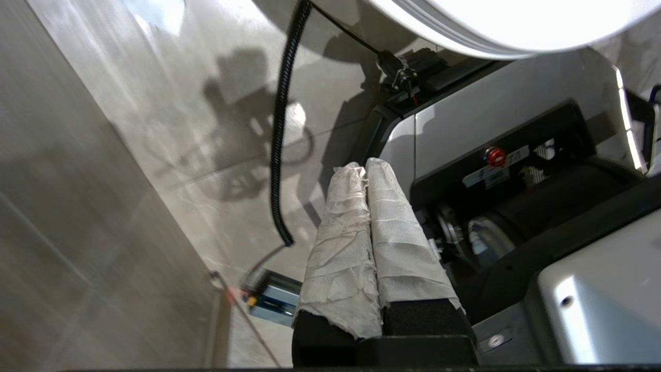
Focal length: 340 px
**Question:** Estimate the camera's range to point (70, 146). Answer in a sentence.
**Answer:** From the lens, point (70, 146) is about 46.7 cm away.

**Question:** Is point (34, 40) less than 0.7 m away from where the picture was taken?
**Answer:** Yes

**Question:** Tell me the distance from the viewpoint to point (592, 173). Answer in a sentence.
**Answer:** Point (592, 173) lies at roughly 38.1 cm from the camera.

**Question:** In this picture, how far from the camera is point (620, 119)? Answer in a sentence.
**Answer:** Point (620, 119) sits 48.7 cm from the camera.

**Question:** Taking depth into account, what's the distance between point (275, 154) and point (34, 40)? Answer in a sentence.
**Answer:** A string stretched from point (275, 154) to point (34, 40) would measure 39.5 cm.

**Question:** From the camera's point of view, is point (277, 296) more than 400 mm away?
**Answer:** Yes

